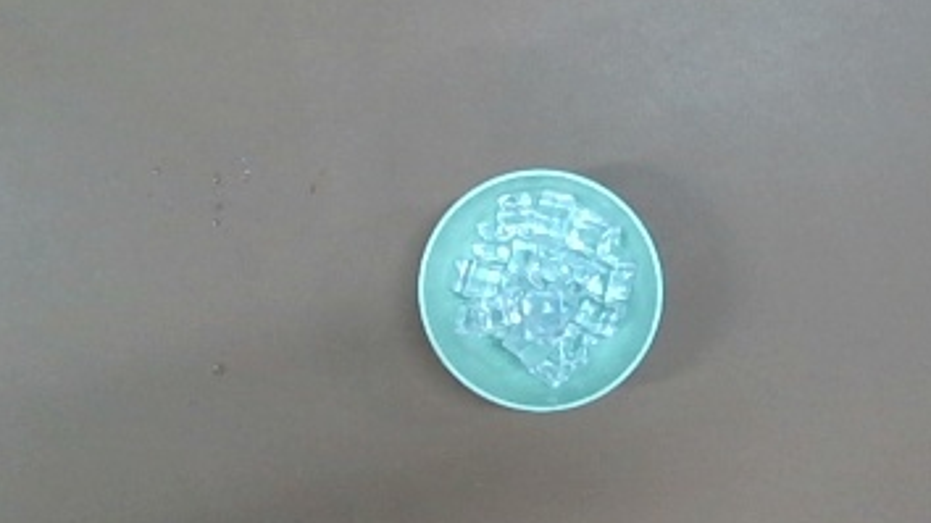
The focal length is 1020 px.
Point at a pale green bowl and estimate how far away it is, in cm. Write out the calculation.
Position in the image: (485, 369)
Edges: (419, 290), (661, 290)
Span in pixels = 661 − 419 = 242 px
Real span ≈ 13.4 cm
Distance = focal length × real span ÷ span in pixels = 1020 × 13.4 ÷ 242 = 56.5 cm
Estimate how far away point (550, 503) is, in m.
0.629
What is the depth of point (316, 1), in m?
0.579
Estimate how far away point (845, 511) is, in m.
0.633
